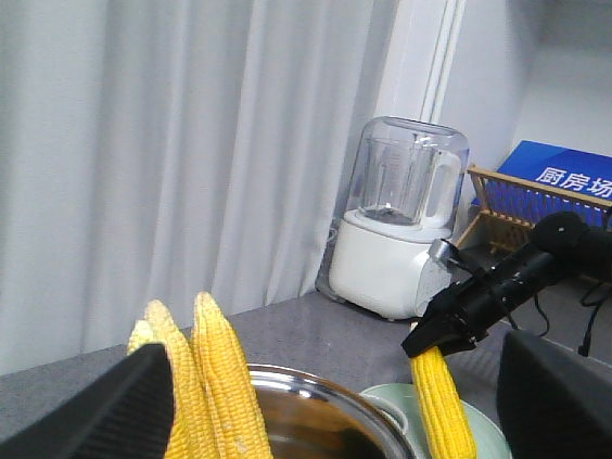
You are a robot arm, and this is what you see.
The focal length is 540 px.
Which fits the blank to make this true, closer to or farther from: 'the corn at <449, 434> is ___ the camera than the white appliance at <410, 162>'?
Closer to
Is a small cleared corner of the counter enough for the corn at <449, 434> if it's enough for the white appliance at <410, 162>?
Yes
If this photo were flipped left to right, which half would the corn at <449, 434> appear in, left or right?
Left
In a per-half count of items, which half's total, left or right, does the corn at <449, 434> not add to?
Left
